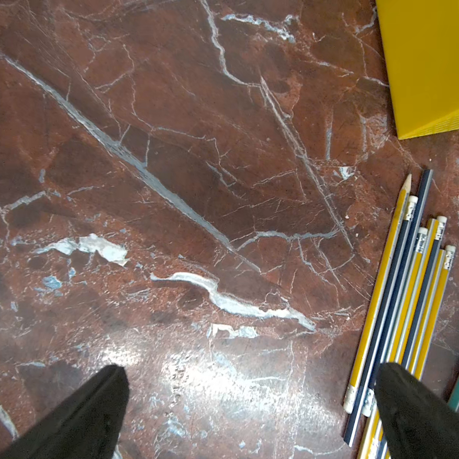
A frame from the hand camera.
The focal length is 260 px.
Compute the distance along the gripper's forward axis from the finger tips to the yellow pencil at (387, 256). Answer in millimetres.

114 millimetres

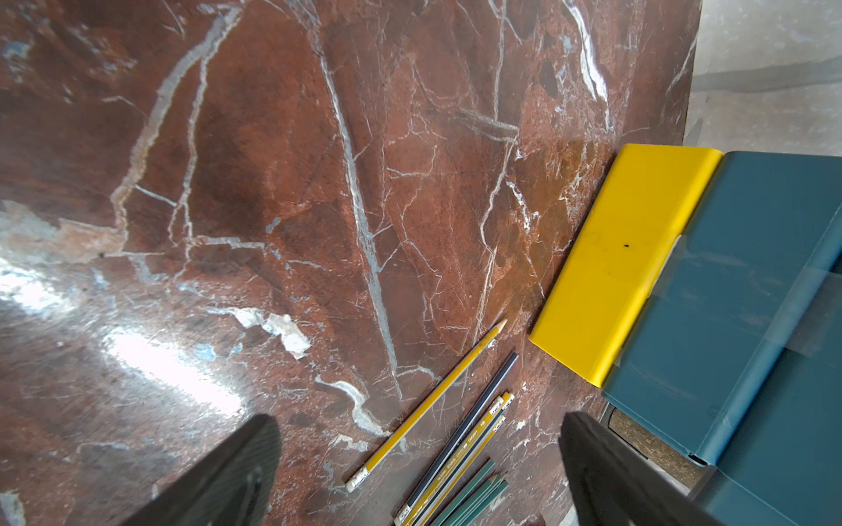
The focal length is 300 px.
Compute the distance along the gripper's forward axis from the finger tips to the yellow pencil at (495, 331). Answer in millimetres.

147 millimetres

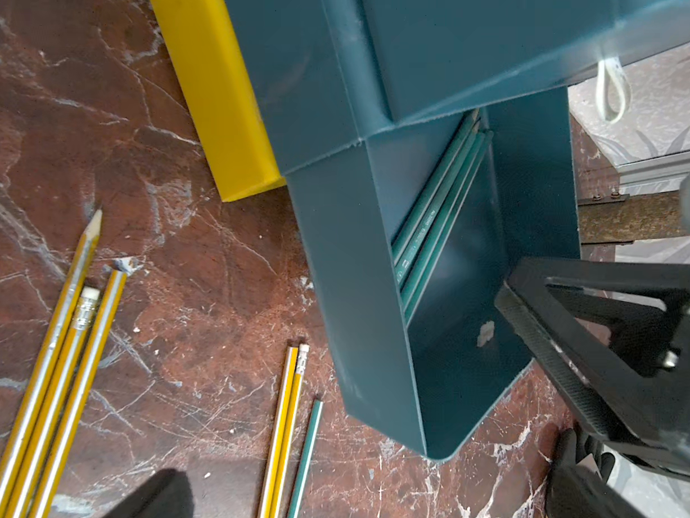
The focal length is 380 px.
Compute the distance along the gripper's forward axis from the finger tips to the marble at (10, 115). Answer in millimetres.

124 millimetres

